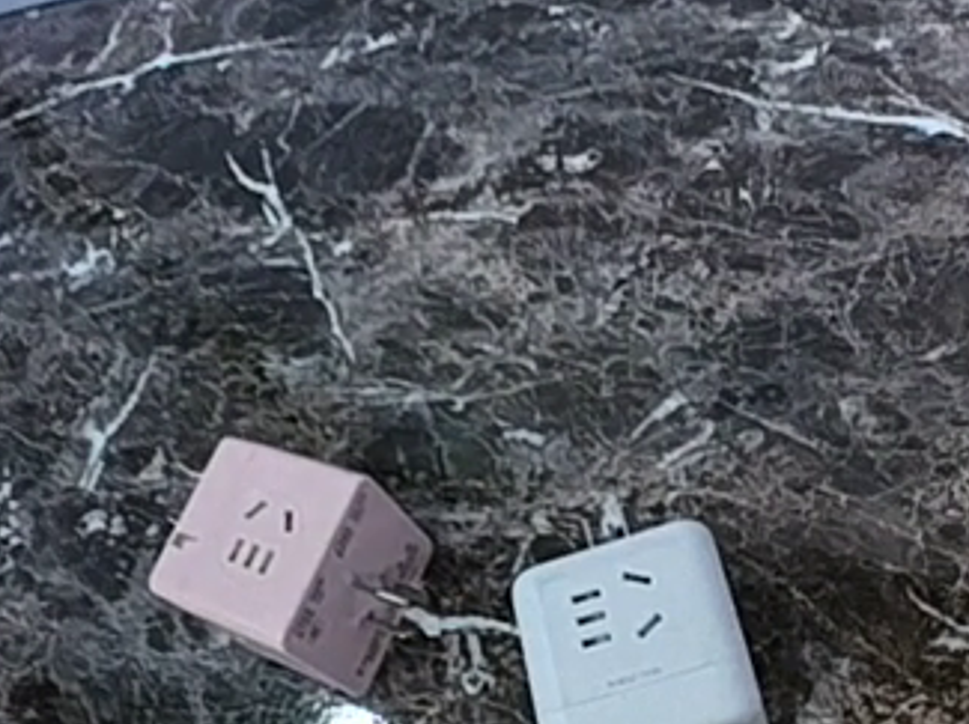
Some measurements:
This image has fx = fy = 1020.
Query: Relative to the pink cube at (284, 543), is the white plug cube at (648, 704) on the left or the right in the image?
Result: Right.
Query: With the pink cube at (284, 543) as the fixed target, is the white plug cube at (648, 704) moved down or up in the image?
Result: Up.
Query: if the fingers only open to 3cm, is the pink cube at (284, 543) narrow enough for them? Yes or no?
Result: No.
